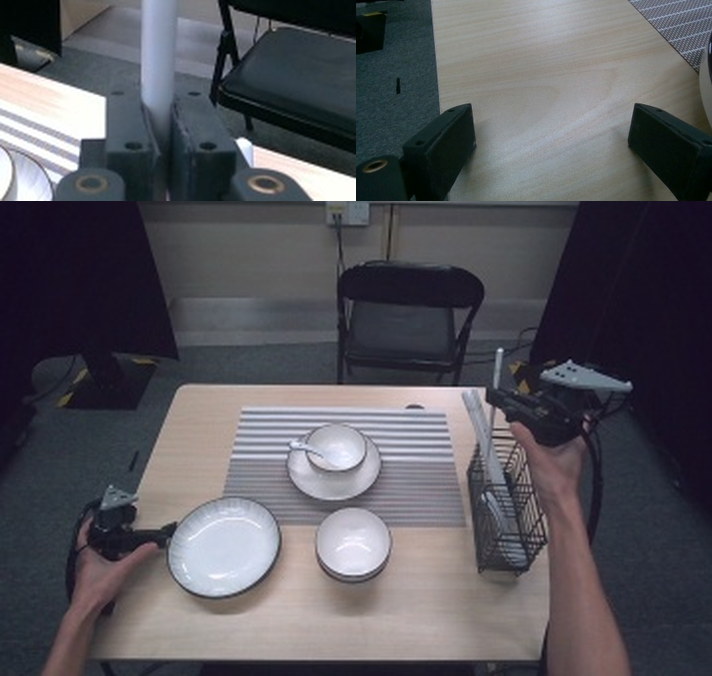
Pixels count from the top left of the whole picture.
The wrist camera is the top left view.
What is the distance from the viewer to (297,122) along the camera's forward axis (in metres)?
0.96

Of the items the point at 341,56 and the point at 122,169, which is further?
the point at 341,56

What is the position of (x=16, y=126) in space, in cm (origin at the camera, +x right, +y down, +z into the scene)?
(-20.3, 3.3, 50.7)

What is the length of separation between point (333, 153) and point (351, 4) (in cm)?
75.7

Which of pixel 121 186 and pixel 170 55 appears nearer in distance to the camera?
pixel 121 186

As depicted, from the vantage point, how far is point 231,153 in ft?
0.26

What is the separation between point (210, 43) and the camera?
2046mm

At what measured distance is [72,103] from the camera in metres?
0.55

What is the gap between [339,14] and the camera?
2.641ft

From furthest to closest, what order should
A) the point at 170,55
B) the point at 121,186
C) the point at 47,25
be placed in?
the point at 47,25
the point at 170,55
the point at 121,186

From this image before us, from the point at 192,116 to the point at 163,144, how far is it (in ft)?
0.04

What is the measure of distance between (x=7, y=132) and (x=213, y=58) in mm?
1486

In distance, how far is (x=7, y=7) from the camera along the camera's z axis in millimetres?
1608

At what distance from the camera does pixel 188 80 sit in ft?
5.84

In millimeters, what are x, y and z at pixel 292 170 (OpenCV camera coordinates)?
(119, 74, 469)

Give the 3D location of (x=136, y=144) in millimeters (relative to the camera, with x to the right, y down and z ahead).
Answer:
(-8, 8, 80)

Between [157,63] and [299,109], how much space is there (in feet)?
2.96

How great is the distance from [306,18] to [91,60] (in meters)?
1.23

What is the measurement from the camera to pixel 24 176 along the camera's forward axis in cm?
41.3

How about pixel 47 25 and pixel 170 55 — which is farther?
pixel 47 25

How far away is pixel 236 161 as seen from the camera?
7.9 centimetres

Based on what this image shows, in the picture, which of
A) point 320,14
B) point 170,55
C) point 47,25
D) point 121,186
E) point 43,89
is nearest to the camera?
point 121,186
